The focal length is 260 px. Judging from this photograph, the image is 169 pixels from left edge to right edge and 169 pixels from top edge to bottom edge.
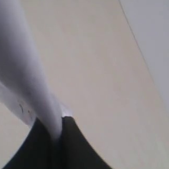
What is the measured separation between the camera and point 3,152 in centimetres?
39.1

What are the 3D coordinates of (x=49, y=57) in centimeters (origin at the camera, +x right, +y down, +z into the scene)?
(-6.1, -4.7, 45.1)

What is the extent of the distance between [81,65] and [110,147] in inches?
6.38

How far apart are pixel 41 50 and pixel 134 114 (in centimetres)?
23.5

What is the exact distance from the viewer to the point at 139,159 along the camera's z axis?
21.31 inches

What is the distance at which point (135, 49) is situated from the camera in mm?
568

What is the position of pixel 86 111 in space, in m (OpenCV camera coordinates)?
(0.002, 0.049, 0.482)

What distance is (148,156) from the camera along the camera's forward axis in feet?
1.82

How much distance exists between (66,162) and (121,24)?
0.50 metres

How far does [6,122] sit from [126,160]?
9.85 inches

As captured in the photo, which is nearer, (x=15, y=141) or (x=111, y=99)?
(x=15, y=141)

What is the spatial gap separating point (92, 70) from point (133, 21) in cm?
14.1

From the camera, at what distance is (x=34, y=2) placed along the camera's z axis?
0.45 m

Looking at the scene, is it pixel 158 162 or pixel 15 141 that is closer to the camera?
pixel 15 141

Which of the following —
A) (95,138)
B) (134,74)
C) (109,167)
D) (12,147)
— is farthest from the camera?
(134,74)

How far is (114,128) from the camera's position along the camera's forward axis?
0.52 meters

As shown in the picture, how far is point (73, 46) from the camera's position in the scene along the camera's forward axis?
48.2 cm

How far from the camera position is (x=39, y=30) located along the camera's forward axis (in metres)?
0.45

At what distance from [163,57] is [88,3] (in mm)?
181

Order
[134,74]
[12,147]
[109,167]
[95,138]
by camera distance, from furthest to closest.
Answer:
1. [134,74]
2. [95,138]
3. [12,147]
4. [109,167]

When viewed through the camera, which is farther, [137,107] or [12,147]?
[137,107]

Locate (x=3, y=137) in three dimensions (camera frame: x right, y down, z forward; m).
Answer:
(-0.123, 0.082, 0.394)

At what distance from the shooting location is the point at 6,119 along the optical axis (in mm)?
398
